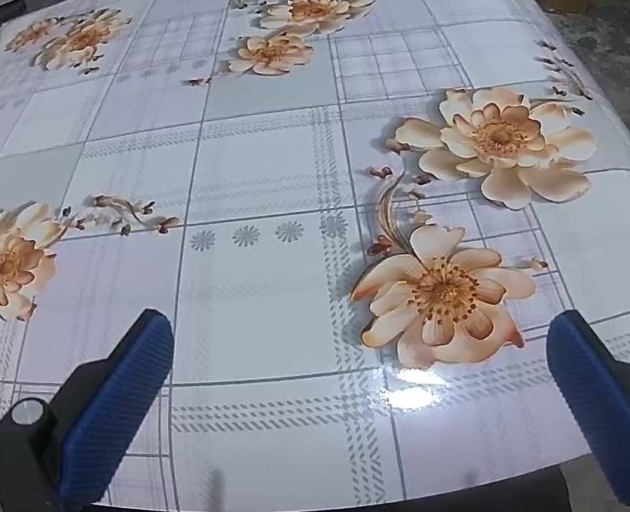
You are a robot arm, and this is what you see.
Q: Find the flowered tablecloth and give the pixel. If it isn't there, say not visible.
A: (242, 166)
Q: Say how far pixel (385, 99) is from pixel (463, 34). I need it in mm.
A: 117
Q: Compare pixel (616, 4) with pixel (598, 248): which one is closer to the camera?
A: pixel (598, 248)
